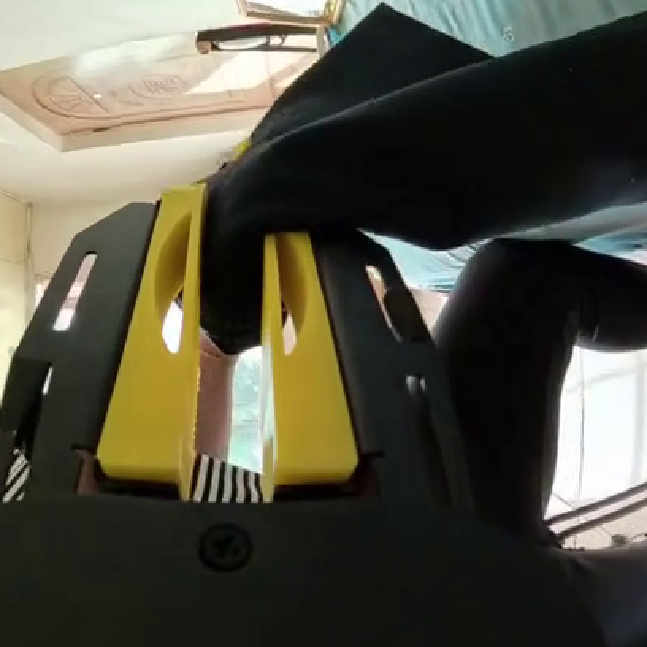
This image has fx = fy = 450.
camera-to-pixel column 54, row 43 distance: 1.51m
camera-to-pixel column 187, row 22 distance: 1.56m
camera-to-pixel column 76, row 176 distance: 3.29m
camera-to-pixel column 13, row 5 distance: 1.18m
